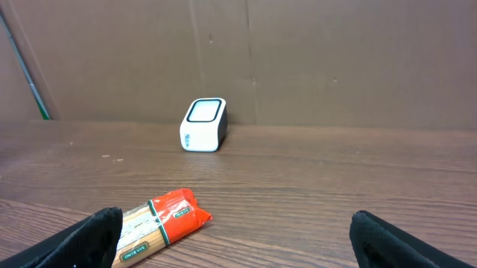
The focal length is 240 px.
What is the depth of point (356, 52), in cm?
51.3
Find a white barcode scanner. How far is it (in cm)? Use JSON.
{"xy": [203, 131], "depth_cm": 52.7}
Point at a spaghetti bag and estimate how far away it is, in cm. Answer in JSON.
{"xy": [169, 217], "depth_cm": 32.0}
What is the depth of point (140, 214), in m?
0.33
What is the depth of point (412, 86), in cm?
50.6
